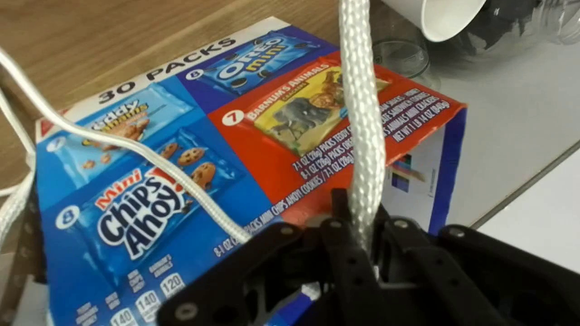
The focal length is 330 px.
Any idea how far the point at (257, 287) is from the point at (282, 165), in inches?
Close to 4 inches.

Roughly how far is the point at (493, 112) from the point at (157, 222) in the actual scene, in inches?
Approximately 14 inches.

What is the depth value of the point at (257, 287), in inches?
I'd estimate 4 inches.

Determine whether the point at (538, 85) is positioned at a distance of less than 22 inches from the camera. Reply YES or NO.
YES

Depth of the point at (157, 222) from the viewer, in inches?
Its depth is about 7 inches.

